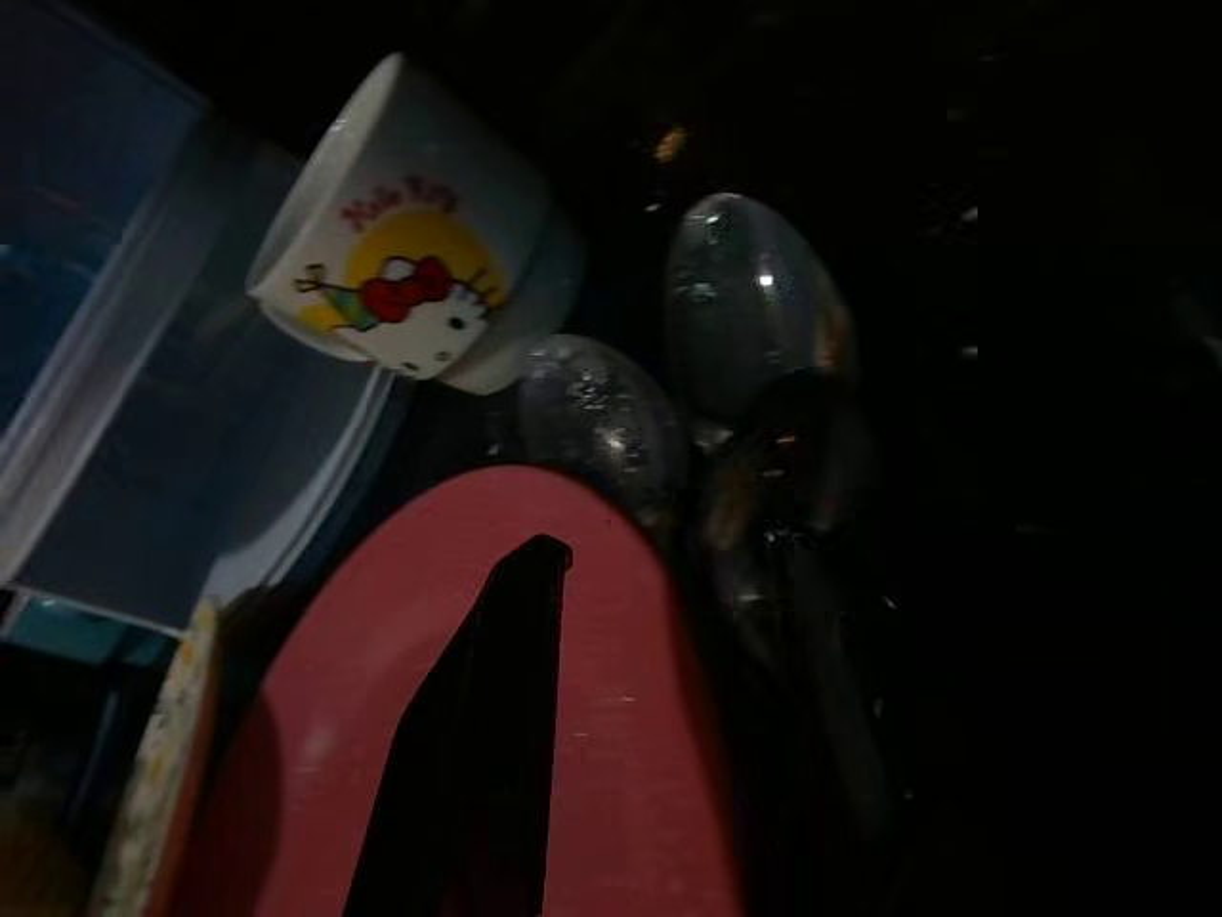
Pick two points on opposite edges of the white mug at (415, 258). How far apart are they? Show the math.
Physical size ≈ 8.5 cm
Edge pixels: (336, 357), (506, 145)
Size in the image = sqrt((506 - 336)^2 + (357 - 145)^2) = 272 px
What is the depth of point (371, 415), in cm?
30.6
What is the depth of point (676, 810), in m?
0.119
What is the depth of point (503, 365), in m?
0.248
